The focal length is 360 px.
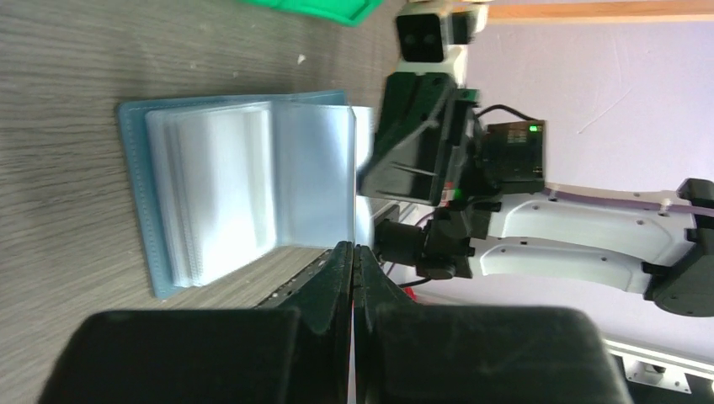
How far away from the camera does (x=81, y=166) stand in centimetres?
14.9

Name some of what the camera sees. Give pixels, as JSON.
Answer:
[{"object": "upright clear sleeve", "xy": [312, 177]}]

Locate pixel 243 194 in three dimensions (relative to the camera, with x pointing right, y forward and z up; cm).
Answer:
(-6.7, 21.4, 0.6)

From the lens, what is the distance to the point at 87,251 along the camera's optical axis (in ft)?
0.52

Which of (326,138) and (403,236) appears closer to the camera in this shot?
(326,138)

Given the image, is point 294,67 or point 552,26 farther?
point 552,26

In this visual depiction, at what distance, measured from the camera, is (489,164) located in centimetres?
33.2

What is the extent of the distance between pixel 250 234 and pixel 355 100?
234 mm

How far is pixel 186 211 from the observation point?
186 millimetres

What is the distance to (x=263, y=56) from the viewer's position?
24.5cm

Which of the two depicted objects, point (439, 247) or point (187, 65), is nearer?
point (187, 65)

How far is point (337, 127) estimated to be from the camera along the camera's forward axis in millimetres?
213

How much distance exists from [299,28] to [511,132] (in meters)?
0.20

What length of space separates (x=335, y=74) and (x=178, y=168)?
0.21 m

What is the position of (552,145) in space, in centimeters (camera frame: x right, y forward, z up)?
(38.5, 71.1, 11.7)

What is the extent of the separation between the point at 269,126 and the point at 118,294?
0.390 feet

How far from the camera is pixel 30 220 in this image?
5.34 inches

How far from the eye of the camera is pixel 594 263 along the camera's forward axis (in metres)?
0.41
